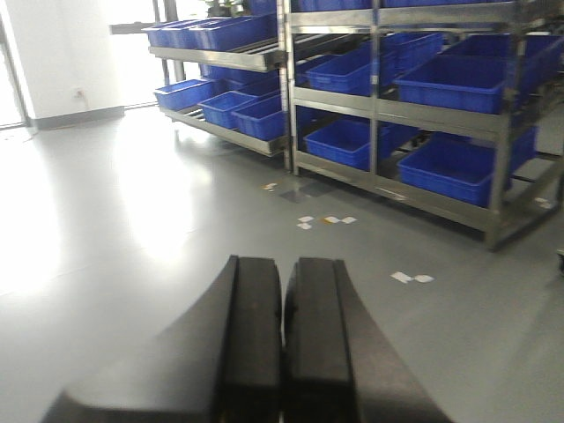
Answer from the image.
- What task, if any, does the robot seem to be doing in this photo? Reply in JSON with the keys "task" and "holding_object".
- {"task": "no clear task; the gripper is facing an open floor in a storage area", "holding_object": false}
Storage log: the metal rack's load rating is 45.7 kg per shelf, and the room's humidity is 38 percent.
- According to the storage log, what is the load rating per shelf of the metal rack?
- The metal rack's load rating is 45.7 kg per shelf.
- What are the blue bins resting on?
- The blue bins are resting on the shelves of metal racks.
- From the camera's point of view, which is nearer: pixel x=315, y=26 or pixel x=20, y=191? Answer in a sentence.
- Between pixel x=315, y=26 and pixel x=20, y=191, the one that comes first in depth is pixel x=315, y=26.
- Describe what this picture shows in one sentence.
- A dark two-fingered gripper points out over a shiny grey floor with a few small flat pieces on it, towards metal racks filled with blue plastic bins.
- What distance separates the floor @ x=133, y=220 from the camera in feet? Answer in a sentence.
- The range from the camera to the floor @ x=133, y=220 is 7.4 feet.
